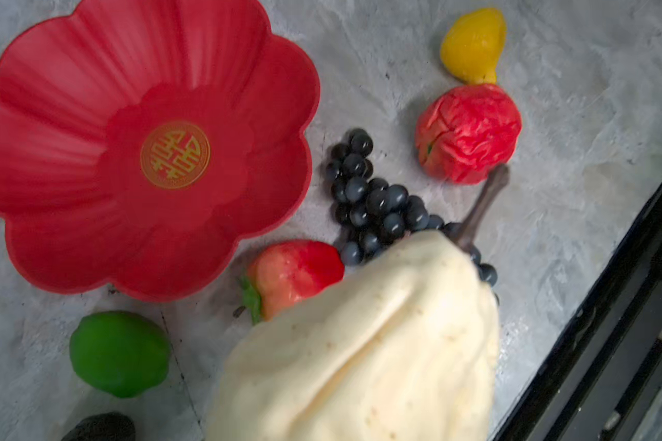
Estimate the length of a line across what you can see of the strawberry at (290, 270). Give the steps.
True size ≈ 7.5 cm
Edge pixels: (243, 297), (334, 247)
Apparent size = √((334 − 243)² + (297 − 247)²) = 104 px
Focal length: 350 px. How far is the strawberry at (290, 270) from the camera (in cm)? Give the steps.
Distance = focal length × true size / apparent size = 350 × 7.5 / 104 = 25.2 cm
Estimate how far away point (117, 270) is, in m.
0.240
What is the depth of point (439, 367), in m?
0.063
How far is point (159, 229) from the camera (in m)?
0.283
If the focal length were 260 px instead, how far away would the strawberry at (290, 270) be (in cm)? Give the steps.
Distance = focal length × true size / apparent size = 260 × 7.5 / 104 = 18.8 cm
